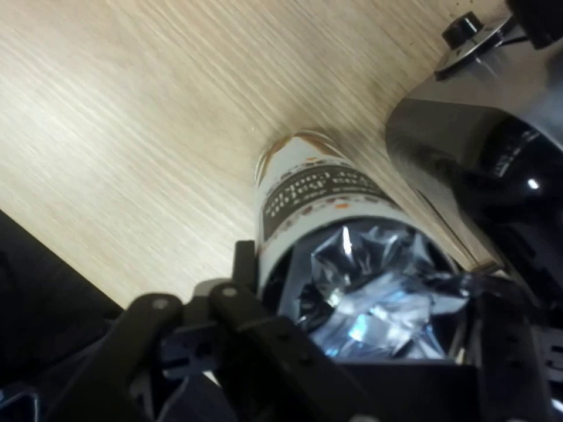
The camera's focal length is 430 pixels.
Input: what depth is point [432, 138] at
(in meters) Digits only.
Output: 0.207
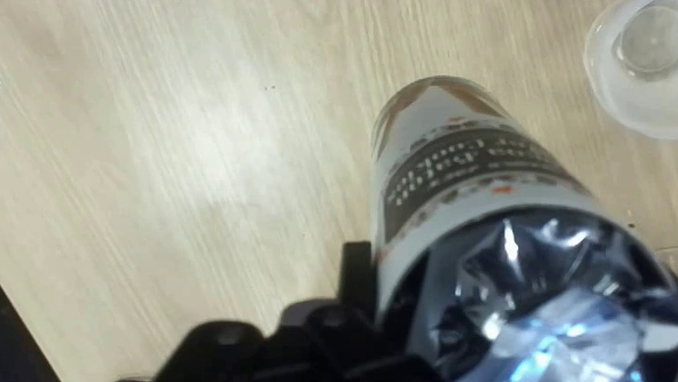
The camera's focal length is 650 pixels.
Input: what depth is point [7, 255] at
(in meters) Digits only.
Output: 0.595
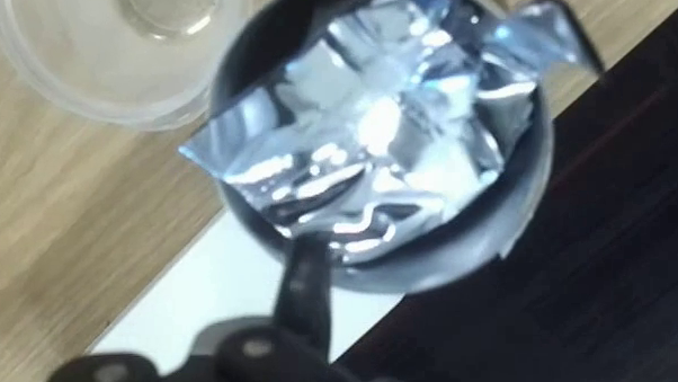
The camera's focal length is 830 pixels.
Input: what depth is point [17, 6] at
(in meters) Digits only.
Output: 0.318
